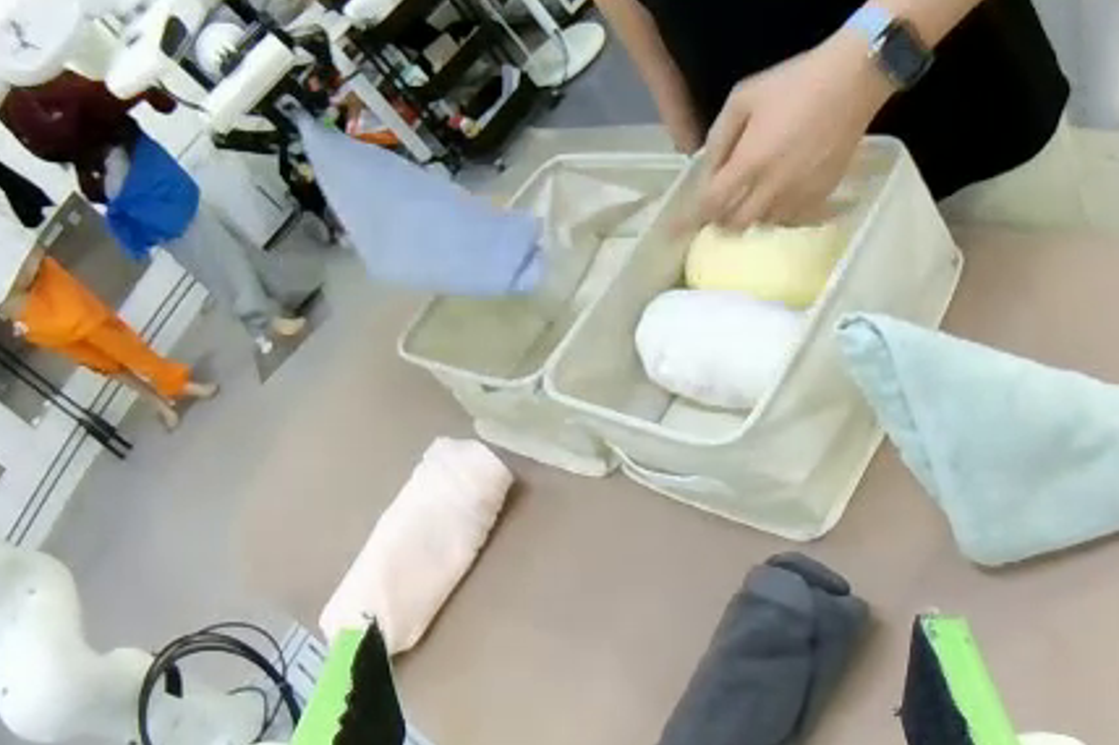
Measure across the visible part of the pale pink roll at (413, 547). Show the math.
Actual span ~ 9.3 cm
Edge pixels: (377, 525), (464, 579)
Span in the image = sqrt((464 - 377)**2 + (579 - 525)**2) = 102 px
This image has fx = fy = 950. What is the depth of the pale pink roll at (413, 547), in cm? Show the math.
Depth = focal length * actual span / span in the image = 950 * 9.3 / 102 = 86.6 cm
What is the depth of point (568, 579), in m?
0.788
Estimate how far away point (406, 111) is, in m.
3.308
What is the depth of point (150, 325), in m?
4.009
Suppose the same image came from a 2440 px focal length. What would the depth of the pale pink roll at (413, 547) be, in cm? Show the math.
Depth = focal length * actual span / span in the image = 2440 * 9.3 / 102 = 222.5 cm
